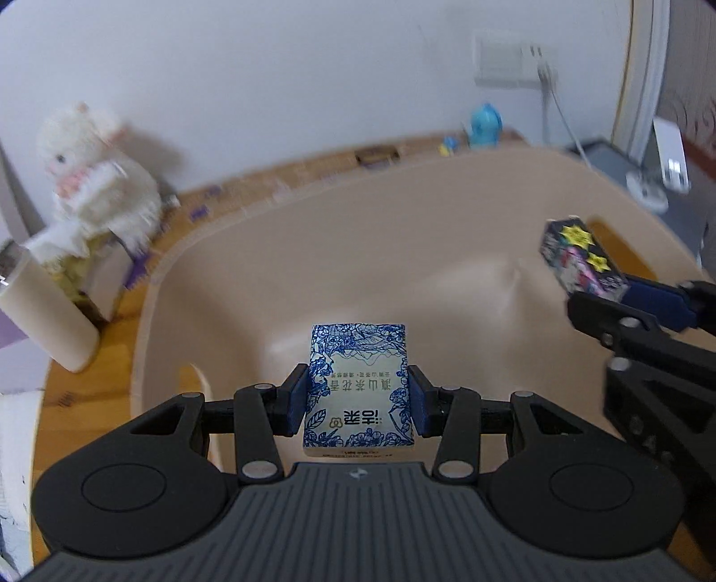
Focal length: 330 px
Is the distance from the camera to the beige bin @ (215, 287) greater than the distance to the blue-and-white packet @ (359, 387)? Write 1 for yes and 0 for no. 1
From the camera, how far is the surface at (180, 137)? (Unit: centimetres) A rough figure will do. It's 39 cm away.
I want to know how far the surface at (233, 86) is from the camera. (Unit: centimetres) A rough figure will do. It's 36 cm away.
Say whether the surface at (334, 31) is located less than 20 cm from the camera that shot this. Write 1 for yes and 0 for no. 0
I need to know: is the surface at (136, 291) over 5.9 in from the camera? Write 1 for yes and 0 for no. 1
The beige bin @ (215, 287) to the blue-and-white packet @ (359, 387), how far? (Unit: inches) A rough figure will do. Straight line: 5 in.
